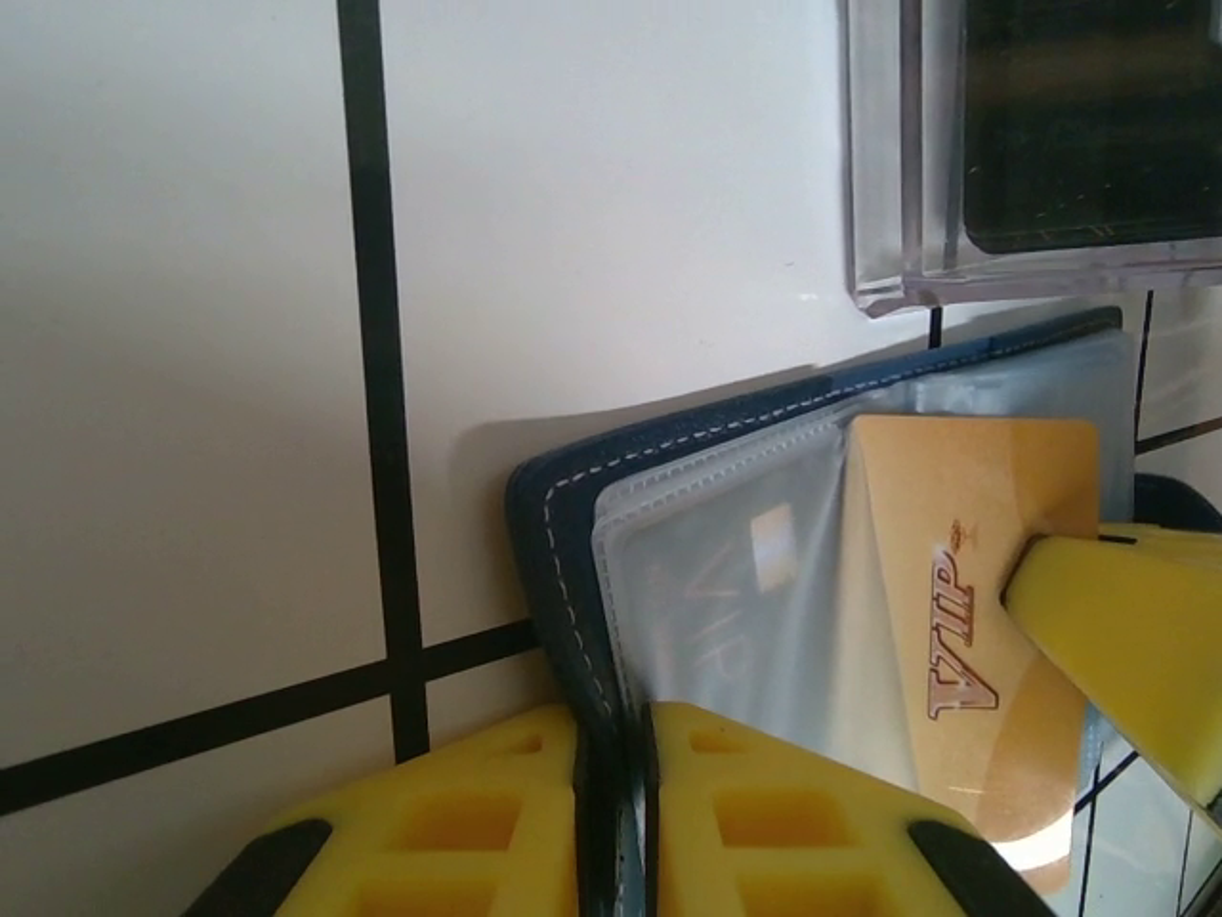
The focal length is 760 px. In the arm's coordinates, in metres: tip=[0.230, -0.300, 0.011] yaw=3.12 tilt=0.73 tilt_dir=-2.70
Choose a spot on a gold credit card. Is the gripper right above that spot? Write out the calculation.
Gold credit card: at (974, 575)
Spot straight below the gripper: (618, 738)
Gap right in the image ≈ 0.072 m
Gap up in the image ≈ 0.009 m
Image right, in the arm's axes = (cos(yaw), sin(yaw)) = (cos(3.12), sin(3.12)) = (-1.000, 0.022)
Image up, in the arm's axes = (-sin(yaw), cos(yaw)) = (-0.022, -1.000)
Move = gap right × image right + gap up × image up = 0.072 × (-1.000, 0.022) + 0.009 × (-0.022, -1.000) = (-0.072, -0.007) m
New position = tip + move = (0.230, -0.300) + (-0.072, -0.007) = (0.158, -0.307) m
Distance to move = √((-0.072)² + (-0.007)²) = 0.072 m
Lined up (within 0.02 m)? 0.072 ≥ 0.02, so no
